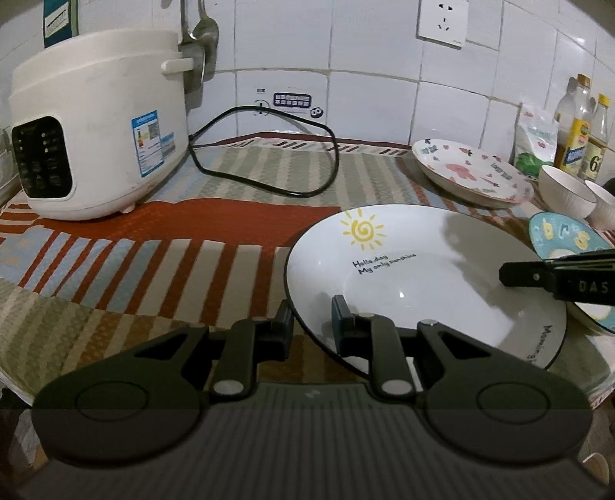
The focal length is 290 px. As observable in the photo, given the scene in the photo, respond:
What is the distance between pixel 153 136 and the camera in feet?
0.90

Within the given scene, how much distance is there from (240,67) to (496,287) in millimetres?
460

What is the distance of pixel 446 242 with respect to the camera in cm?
23.5

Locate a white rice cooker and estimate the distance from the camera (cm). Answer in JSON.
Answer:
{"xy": [96, 127], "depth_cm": 20.0}

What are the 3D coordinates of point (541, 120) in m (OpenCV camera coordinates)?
(0.470, -0.239, 0.404)

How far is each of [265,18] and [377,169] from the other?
298mm

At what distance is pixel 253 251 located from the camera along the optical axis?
0.820 feet

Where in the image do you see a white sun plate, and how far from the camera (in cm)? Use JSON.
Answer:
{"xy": [442, 269], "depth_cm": 21.9}

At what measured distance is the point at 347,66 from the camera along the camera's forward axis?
0.40 meters

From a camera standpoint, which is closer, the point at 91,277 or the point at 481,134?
the point at 91,277

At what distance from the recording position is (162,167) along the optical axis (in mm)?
304

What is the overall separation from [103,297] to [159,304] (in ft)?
0.20

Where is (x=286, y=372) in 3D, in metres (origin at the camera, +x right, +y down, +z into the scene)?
(-0.015, 0.083, 0.163)

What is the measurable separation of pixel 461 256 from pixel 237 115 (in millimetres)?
408

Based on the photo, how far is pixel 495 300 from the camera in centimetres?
18.7

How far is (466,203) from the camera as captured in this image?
33.8 cm

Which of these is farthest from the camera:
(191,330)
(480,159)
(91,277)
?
(480,159)

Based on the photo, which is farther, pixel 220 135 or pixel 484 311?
pixel 220 135

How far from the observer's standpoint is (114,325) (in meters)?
0.17
